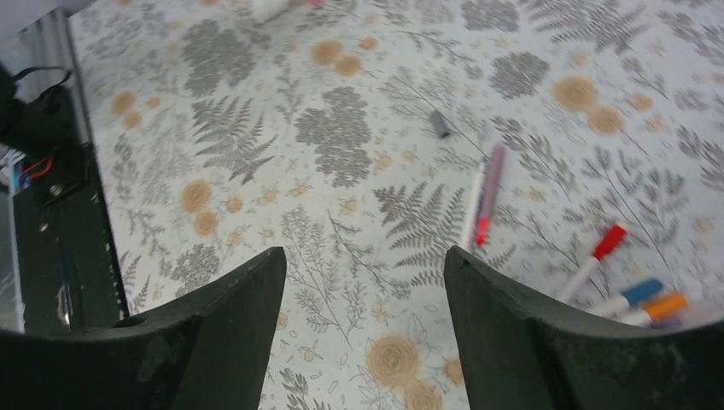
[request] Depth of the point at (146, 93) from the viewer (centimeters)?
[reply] Estimated at 51.4 centimeters.
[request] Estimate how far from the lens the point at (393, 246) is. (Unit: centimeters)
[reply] Estimated at 35.7 centimeters.
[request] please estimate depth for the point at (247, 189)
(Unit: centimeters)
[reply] Approximately 41.9 centimeters.
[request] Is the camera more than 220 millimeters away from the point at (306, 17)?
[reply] Yes.
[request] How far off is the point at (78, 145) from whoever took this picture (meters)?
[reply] About 0.501 meters.
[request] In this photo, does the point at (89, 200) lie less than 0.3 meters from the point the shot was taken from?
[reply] No.
